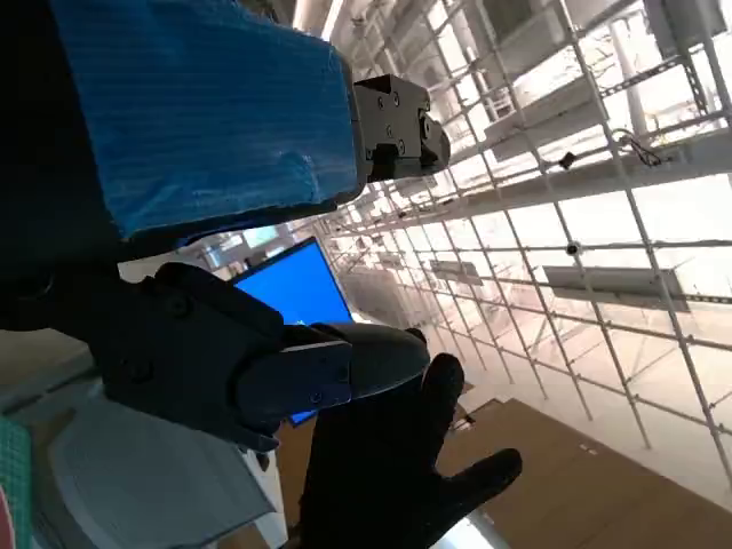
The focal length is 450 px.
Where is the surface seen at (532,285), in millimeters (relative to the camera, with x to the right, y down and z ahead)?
(1490, 70, 3977)

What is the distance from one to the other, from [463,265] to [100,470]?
13.698 ft

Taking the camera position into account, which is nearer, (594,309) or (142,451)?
(142,451)

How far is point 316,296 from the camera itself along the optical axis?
142.0 centimetres

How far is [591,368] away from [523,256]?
1.083 meters

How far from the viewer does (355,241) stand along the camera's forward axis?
625.9cm

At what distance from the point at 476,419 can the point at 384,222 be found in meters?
2.643

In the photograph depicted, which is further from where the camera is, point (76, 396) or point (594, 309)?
point (594, 309)

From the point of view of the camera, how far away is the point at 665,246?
2.701m

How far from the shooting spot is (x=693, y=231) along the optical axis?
251.0 centimetres

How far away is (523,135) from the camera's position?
322.5 cm

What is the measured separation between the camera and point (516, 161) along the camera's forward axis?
3.434m

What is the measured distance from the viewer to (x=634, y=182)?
2.553 meters

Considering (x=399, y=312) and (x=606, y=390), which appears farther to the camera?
(x=399, y=312)

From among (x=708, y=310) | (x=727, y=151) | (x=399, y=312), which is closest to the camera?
(x=727, y=151)

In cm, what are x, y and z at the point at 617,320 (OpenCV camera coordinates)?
(189.9, 32.6, 335.2)

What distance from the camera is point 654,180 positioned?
2.418 metres

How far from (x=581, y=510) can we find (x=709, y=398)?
1.088 metres

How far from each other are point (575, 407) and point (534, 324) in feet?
2.686

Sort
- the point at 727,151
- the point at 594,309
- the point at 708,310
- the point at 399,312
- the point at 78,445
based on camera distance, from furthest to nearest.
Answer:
1. the point at 399,312
2. the point at 594,309
3. the point at 708,310
4. the point at 727,151
5. the point at 78,445

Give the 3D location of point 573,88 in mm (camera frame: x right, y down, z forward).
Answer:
(1263, -1142, 2689)

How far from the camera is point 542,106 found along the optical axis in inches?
116.44

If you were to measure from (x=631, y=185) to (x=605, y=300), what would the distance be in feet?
3.535
